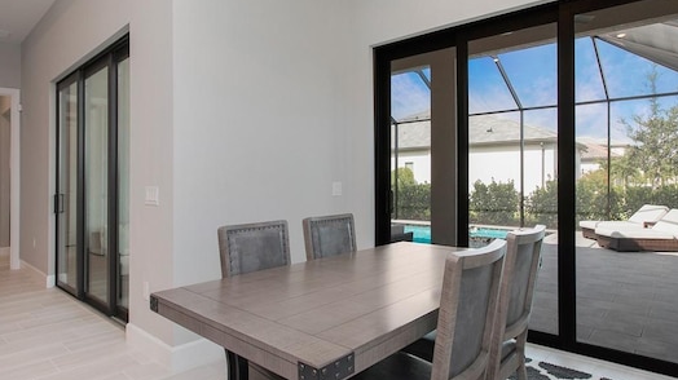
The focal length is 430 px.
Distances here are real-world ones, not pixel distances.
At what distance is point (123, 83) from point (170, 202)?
1.43 meters

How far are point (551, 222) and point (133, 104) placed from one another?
10.2ft

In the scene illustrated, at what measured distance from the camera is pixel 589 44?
288 cm

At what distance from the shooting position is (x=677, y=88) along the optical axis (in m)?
2.60

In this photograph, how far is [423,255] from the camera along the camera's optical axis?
252cm

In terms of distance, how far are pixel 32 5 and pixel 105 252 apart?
2826 millimetres

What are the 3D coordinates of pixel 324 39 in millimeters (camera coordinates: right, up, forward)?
(-131, 1331, 3805)

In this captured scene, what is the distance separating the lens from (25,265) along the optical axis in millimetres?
5698

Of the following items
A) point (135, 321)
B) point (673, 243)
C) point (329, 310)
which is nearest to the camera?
point (329, 310)

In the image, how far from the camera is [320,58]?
377 cm

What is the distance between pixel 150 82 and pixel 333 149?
160cm

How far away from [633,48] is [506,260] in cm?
206

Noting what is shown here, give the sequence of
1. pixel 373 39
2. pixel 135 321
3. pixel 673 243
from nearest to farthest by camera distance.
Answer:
1. pixel 673 243
2. pixel 135 321
3. pixel 373 39

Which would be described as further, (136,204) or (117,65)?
(117,65)

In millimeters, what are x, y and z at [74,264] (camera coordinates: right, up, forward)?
(-2782, -781, 4589)

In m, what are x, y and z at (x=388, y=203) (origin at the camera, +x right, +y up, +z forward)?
(0.46, -0.13, 4.03)

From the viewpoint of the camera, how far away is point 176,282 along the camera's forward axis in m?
2.76

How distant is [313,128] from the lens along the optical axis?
3.69 metres

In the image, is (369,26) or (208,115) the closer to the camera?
(208,115)

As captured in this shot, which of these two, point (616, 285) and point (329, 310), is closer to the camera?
point (329, 310)

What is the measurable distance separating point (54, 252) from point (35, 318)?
130 cm

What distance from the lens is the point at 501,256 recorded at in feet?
4.67

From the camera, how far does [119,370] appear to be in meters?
2.77
